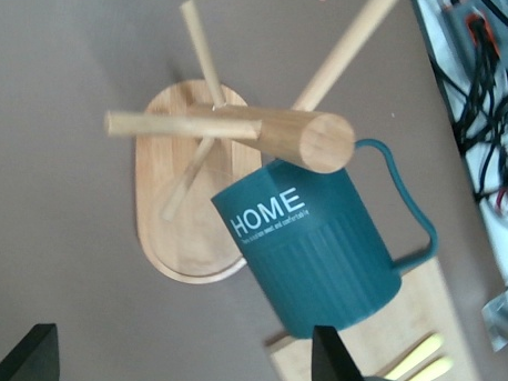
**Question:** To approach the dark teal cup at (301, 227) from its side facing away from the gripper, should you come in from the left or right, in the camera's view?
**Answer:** right

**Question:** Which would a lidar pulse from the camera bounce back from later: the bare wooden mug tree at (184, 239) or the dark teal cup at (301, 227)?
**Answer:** the bare wooden mug tree

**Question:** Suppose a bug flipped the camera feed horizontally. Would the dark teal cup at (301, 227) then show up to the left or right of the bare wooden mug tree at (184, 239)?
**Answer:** left

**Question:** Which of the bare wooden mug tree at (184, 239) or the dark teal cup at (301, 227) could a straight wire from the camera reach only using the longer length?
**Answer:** the bare wooden mug tree

